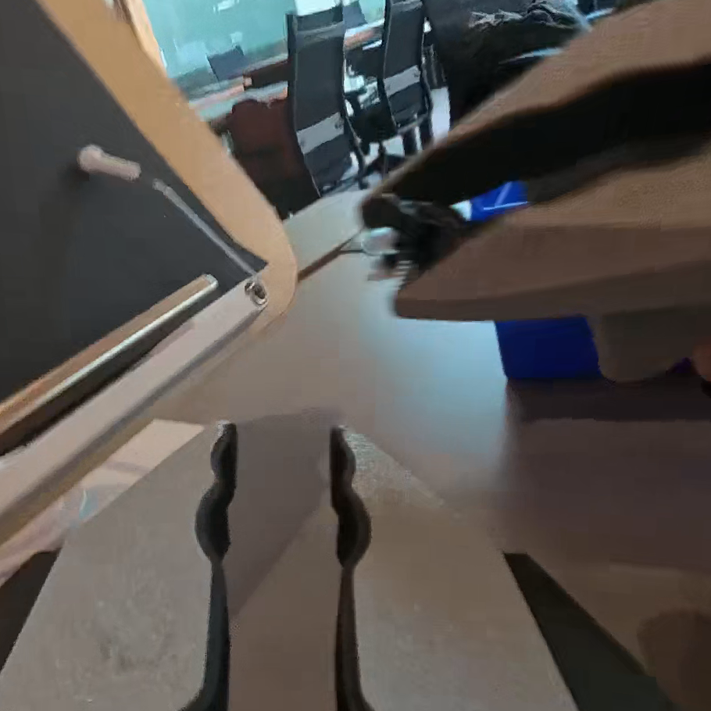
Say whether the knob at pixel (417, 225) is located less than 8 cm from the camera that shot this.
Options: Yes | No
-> No
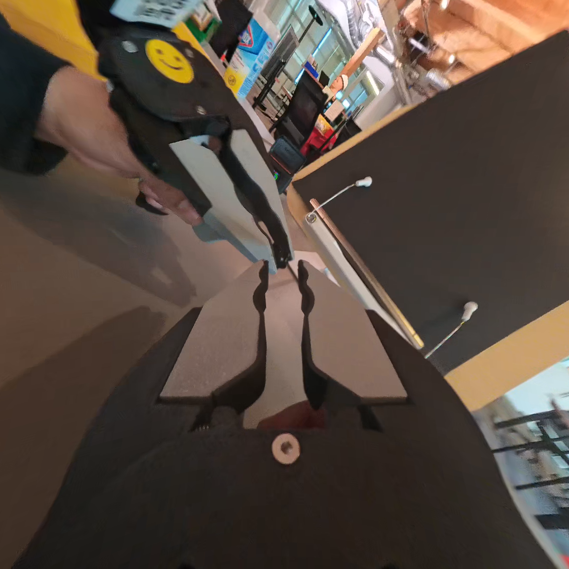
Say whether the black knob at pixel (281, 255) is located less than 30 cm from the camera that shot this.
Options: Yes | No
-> Yes
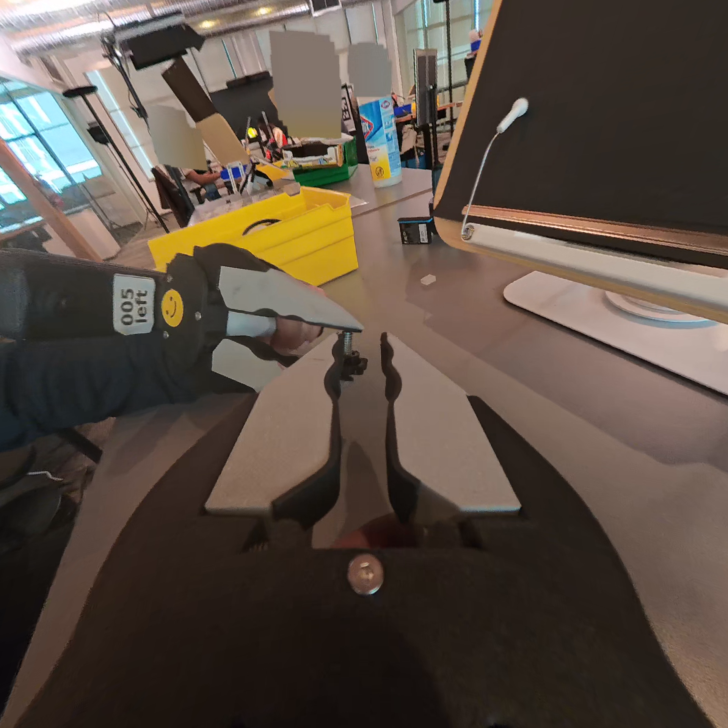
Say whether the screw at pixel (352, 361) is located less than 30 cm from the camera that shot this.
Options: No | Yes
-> Yes
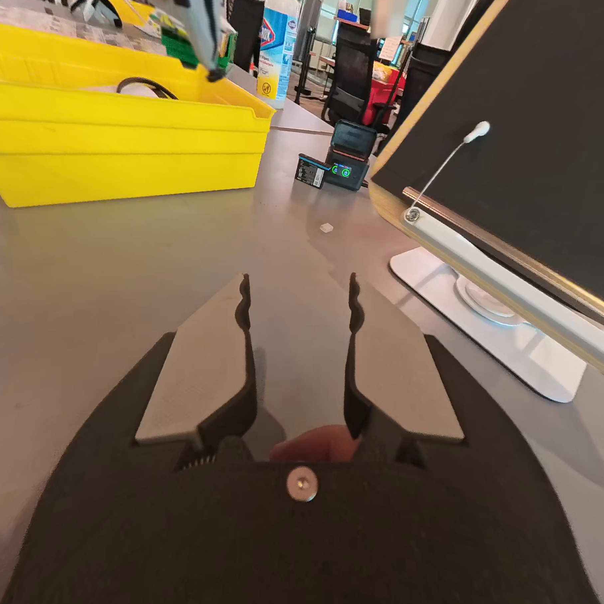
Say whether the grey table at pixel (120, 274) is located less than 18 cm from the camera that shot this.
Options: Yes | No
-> No
